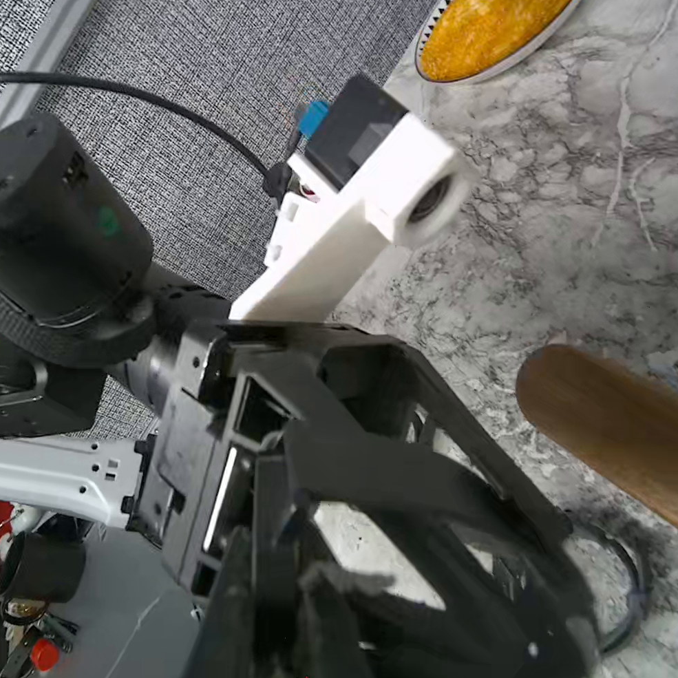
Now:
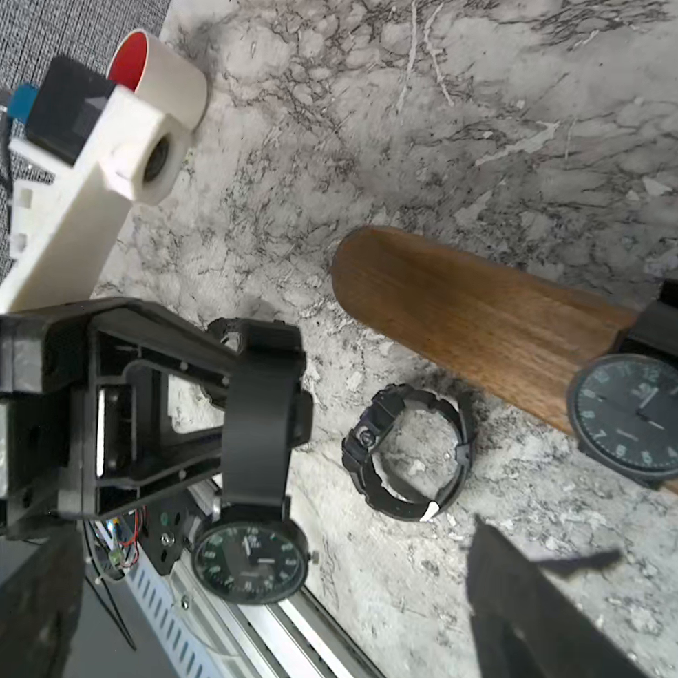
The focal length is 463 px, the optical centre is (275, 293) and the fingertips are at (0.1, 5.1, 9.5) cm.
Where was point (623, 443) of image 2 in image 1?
out of view
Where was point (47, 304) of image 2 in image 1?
[288, 320]
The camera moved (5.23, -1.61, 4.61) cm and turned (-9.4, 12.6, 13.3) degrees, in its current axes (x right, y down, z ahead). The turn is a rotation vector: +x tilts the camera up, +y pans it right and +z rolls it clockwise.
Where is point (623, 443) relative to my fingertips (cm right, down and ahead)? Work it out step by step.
Same point in image 1: out of view, so can't triangulate
Depth ≈ 16.1 cm
Right of the camera ≈ 12.1 cm
Down from the camera ≈ 4.9 cm
From the fingertips = (right, down, depth) - fingertips = (12.1, 4.9, 16.1) - (0.1, 5.1, 9.5) = (12.0, -0.2, 6.6) cm
Between the fingers? no
